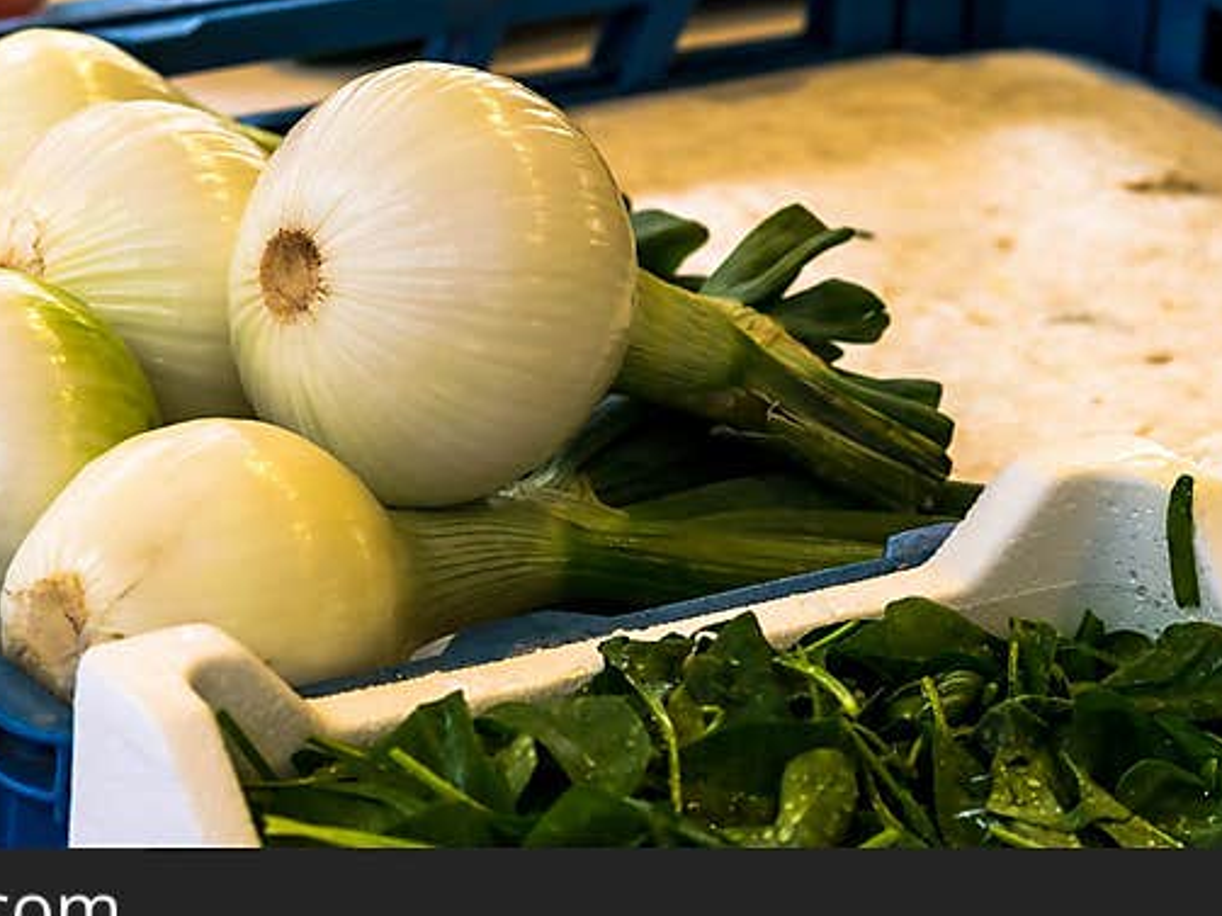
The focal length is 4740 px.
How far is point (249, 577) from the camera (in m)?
1.03
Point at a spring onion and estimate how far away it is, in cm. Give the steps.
Pixel: (343, 557)
Edge pixels: (8, 564), (904, 521)
Apparent size = √((904 - 8)² + (564 - 521)²) = 897 px
Physical size ≈ 19.7 cm
Distance from the camera = focal length × physical size / apparent size = 4740 × 19.7 / 897 = 104.1 cm
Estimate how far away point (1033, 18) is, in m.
1.56
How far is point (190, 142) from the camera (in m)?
1.13
